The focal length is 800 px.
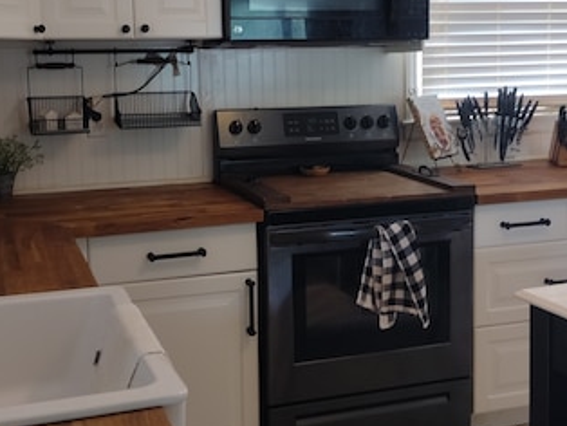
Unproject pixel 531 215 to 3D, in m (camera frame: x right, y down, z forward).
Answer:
(0.87, 0.01, 2.79)

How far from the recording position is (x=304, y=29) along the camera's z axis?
105 inches

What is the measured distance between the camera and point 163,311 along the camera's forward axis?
96.2 inches

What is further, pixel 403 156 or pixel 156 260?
pixel 403 156

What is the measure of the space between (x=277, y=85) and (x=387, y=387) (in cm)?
119

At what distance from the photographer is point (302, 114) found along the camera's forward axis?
3010 millimetres

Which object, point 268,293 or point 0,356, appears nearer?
point 0,356

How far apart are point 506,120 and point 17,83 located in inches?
74.8

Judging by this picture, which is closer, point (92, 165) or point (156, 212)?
point (156, 212)

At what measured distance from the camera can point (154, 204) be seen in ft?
8.40

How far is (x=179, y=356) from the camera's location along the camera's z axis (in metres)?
2.49

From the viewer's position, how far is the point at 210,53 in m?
2.95

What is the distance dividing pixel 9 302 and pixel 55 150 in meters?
1.41

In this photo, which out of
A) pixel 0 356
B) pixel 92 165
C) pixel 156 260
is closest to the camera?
pixel 0 356

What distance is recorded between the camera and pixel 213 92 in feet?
9.77

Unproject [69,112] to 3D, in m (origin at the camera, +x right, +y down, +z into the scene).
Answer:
(-0.76, -0.36, 2.81)

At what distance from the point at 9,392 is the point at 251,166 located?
5.29 feet

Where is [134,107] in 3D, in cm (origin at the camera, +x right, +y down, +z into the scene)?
(-54, -39, 288)

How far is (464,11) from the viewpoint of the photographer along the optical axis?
325cm

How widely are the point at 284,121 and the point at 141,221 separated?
2.77 ft

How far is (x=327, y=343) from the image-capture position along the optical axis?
8.50ft

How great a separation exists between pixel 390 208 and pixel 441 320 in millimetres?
445

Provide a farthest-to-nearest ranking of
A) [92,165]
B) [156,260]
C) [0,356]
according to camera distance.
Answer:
[92,165] > [156,260] > [0,356]
